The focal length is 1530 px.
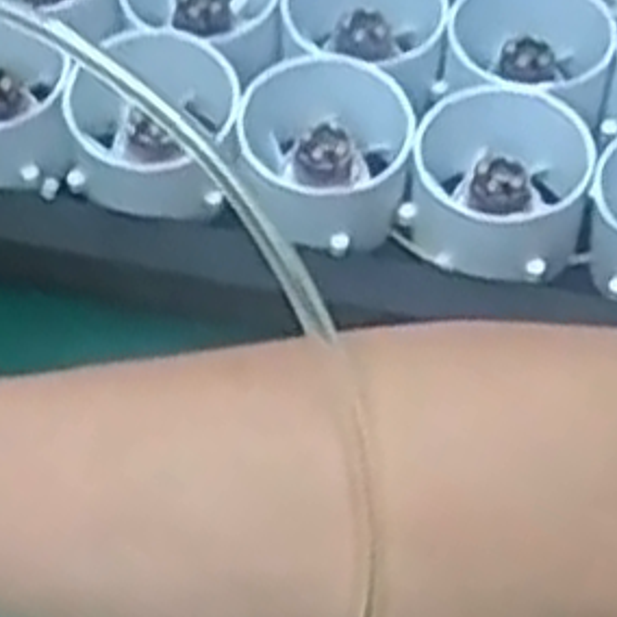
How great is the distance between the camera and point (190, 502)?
34.8cm

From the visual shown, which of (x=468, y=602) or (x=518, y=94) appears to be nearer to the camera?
(x=468, y=602)

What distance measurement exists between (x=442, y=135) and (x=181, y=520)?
0.567 feet

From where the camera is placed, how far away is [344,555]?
0.34 meters

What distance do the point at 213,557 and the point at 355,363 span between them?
55mm

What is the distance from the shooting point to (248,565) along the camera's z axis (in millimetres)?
349

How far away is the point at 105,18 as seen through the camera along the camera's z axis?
470 millimetres

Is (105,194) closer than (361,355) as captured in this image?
No

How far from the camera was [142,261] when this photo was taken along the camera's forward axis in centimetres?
43.3

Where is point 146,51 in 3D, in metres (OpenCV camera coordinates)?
(-0.049, -0.077, 0.462)

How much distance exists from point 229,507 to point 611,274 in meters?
0.14

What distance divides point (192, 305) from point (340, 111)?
7.4cm

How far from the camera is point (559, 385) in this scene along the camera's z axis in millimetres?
339

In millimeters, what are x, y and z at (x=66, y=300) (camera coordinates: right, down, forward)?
(-73, -2, 463)

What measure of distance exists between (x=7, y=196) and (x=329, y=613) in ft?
0.57

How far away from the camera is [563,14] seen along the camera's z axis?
0.46m

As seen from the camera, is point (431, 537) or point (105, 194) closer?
point (431, 537)

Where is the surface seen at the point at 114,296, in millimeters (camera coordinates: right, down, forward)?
(-58, -3, 452)

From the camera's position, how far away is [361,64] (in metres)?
0.44

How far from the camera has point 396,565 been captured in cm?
34.2

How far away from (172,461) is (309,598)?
0.04 meters
